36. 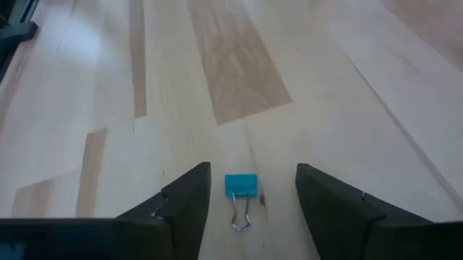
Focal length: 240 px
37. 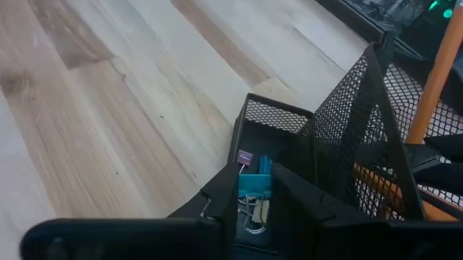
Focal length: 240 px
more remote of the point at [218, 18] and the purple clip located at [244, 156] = point at [218, 18]
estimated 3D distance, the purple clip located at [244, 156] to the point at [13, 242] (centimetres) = 14.4
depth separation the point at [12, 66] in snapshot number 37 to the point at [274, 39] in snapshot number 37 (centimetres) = 10.3
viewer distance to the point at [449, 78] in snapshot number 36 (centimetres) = 12.4
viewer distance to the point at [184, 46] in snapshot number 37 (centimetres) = 23.8
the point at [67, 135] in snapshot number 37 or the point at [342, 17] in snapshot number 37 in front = point at [67, 135] in snapshot number 37
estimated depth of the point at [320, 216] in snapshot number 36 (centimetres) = 8.3
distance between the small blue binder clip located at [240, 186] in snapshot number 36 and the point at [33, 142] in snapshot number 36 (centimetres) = 15.5
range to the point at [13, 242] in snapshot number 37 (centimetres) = 12.3
